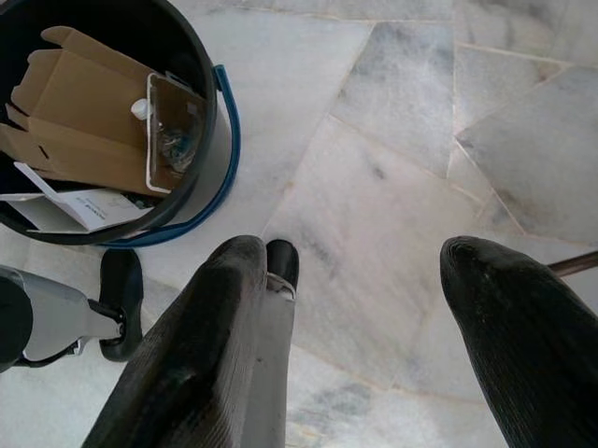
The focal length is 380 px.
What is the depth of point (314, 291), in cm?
65.4
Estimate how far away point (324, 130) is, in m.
0.660
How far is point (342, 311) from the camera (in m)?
0.650
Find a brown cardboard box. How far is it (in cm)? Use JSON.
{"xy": [79, 88], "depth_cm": 49.2}
